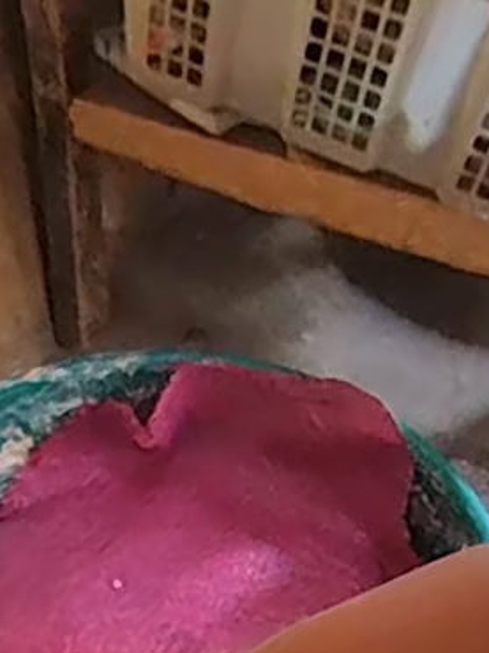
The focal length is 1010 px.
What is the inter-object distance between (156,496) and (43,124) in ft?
1.021

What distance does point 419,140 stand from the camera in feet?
2.280

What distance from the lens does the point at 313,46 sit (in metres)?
0.672

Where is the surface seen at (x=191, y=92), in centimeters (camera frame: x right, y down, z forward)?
(-3.5, -15.7, 73.3)

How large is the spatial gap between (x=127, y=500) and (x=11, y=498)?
88 mm

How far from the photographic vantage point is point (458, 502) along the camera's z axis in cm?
65.2

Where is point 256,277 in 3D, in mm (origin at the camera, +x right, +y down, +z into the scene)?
(14, -49, 1100)

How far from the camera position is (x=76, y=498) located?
730mm

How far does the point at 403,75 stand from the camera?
25.96 inches

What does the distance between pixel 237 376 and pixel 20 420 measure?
0.158 m

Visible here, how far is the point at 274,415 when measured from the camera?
732 mm

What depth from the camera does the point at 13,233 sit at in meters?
0.879

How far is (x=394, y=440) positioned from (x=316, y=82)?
24.0 cm

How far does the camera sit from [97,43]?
2.596ft

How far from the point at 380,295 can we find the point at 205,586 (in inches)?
19.35

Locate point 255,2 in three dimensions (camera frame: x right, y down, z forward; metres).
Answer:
(0.008, -0.198, 0.670)

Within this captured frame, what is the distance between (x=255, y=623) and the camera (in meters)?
0.638

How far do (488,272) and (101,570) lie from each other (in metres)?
0.357
